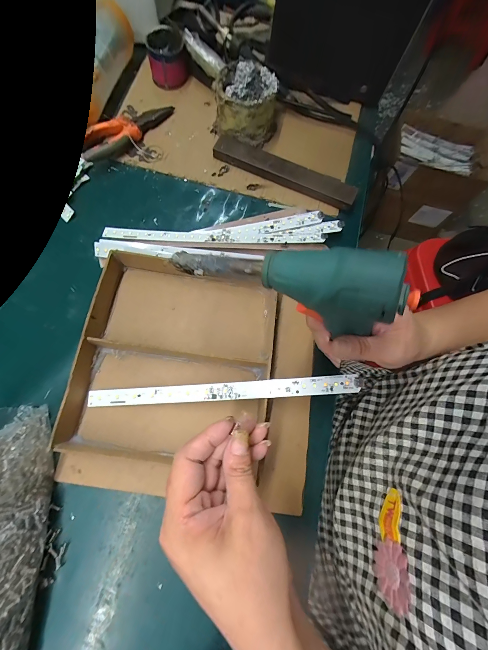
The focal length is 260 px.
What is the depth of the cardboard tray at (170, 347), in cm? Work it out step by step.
Endpoints: (70, 371), (310, 404)
Real size ≈ 26.6 cm
Size in the image = √((310 - 70)² + (404 - 371)²) = 242 px
Depth = focal length · real size / size in the image = 260 · 26.6 / 242 = 28.6 cm
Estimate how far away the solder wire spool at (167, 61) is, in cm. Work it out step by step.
Endpoints: (161, 25), (174, 89)
Real size ≈ 10.0 cm
Size in the image = √((174 - 161)² + (89 - 25)²) = 65 px
Depth = focal length · real size / size in the image = 260 · 10.0 / 65 = 40.0 cm
